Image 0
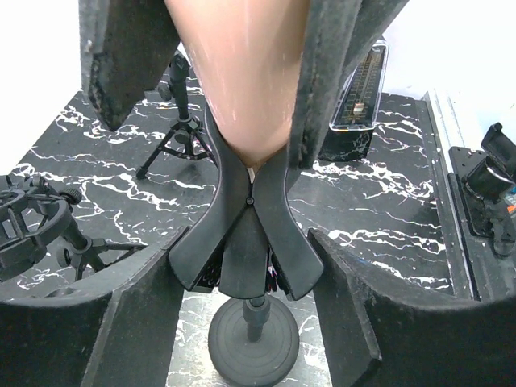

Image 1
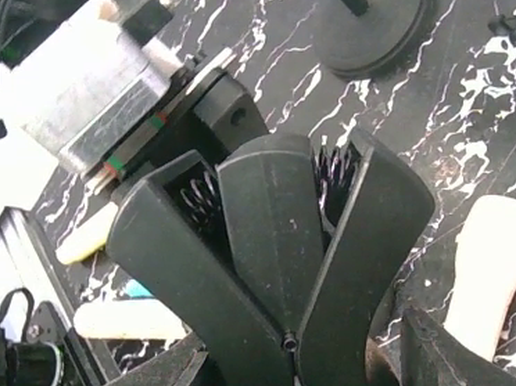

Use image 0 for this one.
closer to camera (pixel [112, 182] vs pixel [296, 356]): pixel [296, 356]
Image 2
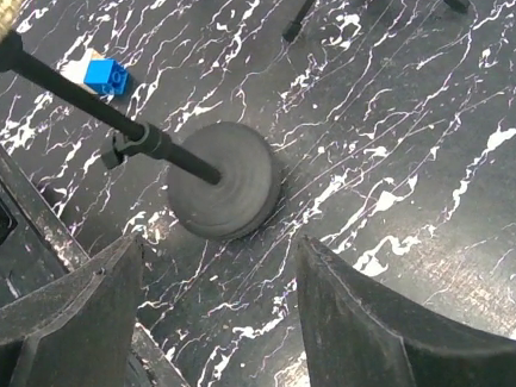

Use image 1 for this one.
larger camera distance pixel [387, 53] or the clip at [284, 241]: pixel [387, 53]
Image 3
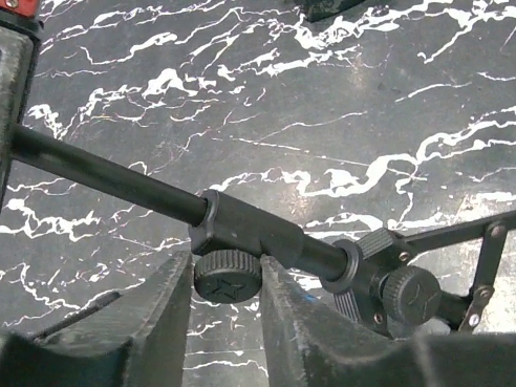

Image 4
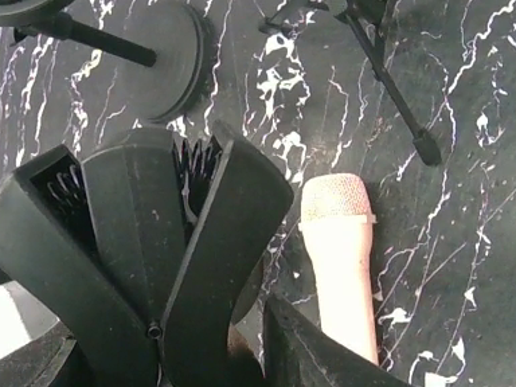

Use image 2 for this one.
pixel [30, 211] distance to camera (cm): 57.8
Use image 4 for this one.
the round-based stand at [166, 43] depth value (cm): 48.9
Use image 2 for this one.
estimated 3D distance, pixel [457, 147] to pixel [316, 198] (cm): 13.3
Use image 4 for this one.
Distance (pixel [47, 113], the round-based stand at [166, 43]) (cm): 23.4
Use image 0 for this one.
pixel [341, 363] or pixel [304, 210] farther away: pixel [304, 210]
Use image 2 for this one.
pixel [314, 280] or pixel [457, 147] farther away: pixel [457, 147]
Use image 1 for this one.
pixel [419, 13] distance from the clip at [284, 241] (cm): 39.2
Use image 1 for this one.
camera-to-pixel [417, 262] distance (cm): 38.9
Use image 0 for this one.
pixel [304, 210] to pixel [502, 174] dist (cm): 31.7
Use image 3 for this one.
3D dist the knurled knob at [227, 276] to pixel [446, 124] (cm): 25.1
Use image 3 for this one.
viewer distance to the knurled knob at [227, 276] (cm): 12.9
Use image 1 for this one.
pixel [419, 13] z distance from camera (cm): 44.1
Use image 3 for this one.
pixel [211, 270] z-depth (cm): 12.8
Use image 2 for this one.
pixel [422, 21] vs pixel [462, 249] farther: pixel [422, 21]
